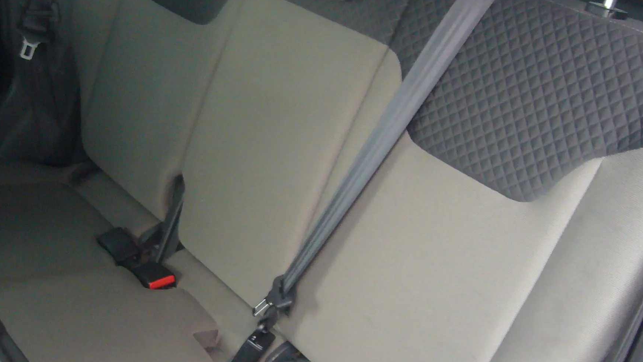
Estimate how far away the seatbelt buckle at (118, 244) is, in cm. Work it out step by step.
Opposite edges: (107, 230), (136, 263)
Actual size ~ 7.4 cm
Size in the image = sqrt((136 - 107)**2 + (263 - 230)**2) = 44 px
Focal length ~ 840 px
Depth = focal length * actual size / size in the image = 840 * 7.4 / 44 = 141.3 cm
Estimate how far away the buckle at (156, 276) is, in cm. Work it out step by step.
Opposite edges: (135, 276), (174, 274)
Actual size ~ 6.5 cm
Size in the image = sqrt((174 - 135)**2 + (276 - 274)**2) = 39 px
Depth = focal length * actual size / size in the image = 840 * 6.5 / 39 = 140.0 cm
